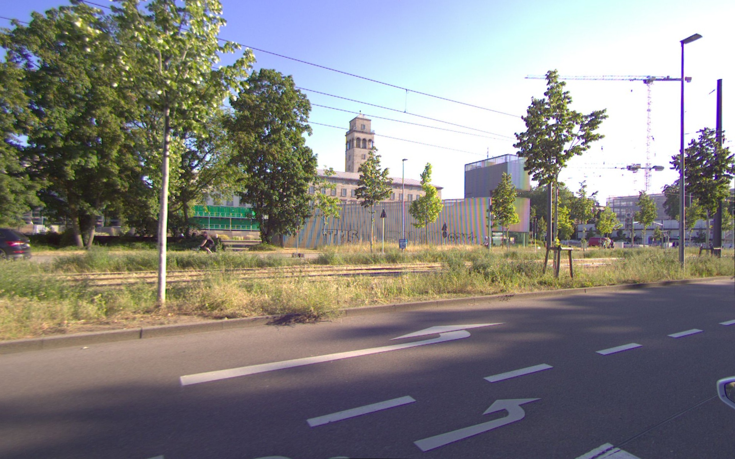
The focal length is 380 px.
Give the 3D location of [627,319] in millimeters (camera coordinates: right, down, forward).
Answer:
(4478, 1455, 6567)

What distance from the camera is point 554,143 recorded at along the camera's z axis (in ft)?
34.2

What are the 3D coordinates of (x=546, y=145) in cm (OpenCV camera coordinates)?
(511, -242, 1096)

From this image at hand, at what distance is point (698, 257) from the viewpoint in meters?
15.8

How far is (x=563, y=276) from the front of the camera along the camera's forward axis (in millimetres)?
10960

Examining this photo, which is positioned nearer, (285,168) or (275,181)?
(285,168)

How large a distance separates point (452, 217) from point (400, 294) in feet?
146

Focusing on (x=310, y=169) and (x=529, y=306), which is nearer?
(x=529, y=306)

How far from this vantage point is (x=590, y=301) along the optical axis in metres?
8.09

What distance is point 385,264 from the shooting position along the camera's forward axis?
15.5 metres

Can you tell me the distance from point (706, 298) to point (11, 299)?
539 inches

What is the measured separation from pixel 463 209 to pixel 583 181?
20.8m

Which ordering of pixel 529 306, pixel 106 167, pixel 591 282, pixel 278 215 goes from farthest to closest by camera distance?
pixel 278 215 > pixel 106 167 > pixel 591 282 > pixel 529 306

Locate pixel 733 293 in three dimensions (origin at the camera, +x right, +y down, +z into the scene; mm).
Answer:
(9448, 1531, 9811)

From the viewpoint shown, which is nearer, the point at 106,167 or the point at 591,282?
the point at 591,282

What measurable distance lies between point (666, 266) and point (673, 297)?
6026mm

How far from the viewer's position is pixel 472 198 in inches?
2055

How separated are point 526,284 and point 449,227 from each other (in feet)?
137

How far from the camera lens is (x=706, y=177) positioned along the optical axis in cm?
1690

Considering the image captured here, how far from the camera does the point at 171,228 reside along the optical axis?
34.7m

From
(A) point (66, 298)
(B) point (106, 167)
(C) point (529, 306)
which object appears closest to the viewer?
(A) point (66, 298)

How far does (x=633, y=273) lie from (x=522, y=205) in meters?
46.9

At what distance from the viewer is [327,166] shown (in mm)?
34487
